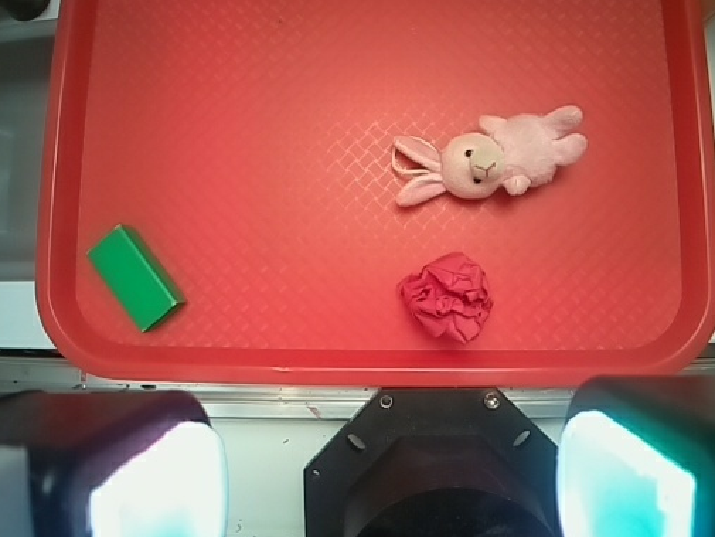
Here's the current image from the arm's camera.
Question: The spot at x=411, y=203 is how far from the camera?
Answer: 27.5 centimetres.

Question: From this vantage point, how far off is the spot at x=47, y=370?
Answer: 29.6 centimetres.

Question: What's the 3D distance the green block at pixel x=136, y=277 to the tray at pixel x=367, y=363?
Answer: 14.8 centimetres.

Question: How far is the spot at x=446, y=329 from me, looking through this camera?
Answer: 26.3 centimetres.

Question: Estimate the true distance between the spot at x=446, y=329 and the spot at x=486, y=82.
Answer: 15.5 centimetres.

